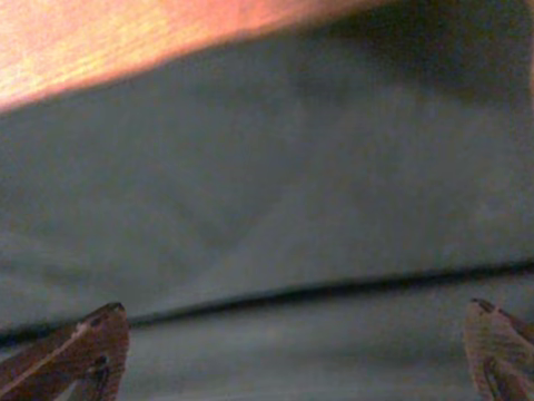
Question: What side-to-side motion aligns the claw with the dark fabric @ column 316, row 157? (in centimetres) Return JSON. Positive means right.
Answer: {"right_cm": 1.3}

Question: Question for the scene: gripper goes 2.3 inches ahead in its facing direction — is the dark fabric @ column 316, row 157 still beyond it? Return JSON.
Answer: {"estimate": true}

